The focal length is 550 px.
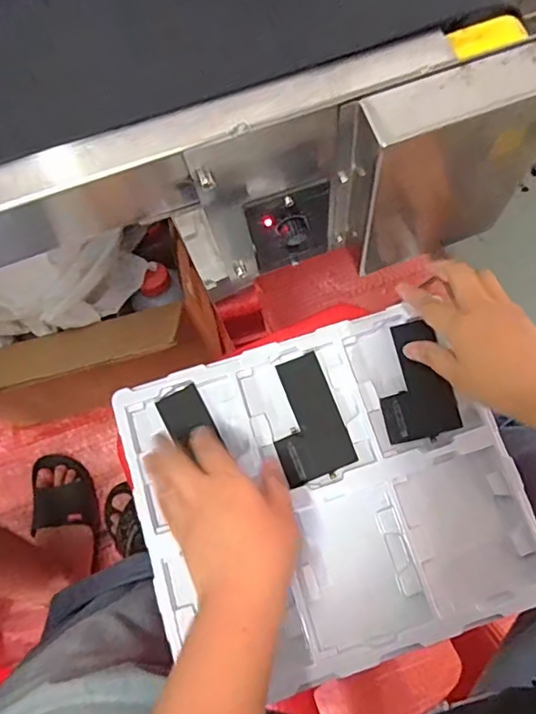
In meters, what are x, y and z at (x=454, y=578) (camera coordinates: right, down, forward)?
(0.159, 0.188, 0.450)

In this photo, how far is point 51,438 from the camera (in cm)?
105.6

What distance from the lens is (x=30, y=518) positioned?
990 mm

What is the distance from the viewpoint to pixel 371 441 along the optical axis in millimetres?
479

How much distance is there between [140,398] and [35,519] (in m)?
0.592

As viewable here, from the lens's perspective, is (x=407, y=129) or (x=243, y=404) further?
(x=243, y=404)

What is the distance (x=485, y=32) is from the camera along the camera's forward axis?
0.300m

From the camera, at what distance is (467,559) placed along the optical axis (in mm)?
454

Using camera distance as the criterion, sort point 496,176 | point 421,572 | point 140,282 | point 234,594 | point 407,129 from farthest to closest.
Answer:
point 496,176
point 140,282
point 421,572
point 234,594
point 407,129

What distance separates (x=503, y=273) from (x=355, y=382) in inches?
29.06

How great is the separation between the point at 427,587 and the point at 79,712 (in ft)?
0.937

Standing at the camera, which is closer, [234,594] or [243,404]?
[234,594]

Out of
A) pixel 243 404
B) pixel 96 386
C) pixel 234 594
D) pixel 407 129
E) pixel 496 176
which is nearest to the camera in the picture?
pixel 407 129

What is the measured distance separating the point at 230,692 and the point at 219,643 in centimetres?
2.4

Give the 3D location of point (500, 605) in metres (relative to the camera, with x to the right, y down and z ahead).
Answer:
(0.191, 0.204, 0.431)

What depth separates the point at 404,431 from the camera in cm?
47.2

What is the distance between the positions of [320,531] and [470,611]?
13.7 cm

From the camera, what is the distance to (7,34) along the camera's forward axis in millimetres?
353

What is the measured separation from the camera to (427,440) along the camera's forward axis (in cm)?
46.8

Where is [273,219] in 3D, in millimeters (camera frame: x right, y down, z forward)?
(5, -93, 375)

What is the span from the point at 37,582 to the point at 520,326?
78.1cm

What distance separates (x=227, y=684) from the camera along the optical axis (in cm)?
29.1

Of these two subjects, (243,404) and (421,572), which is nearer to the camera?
(421,572)
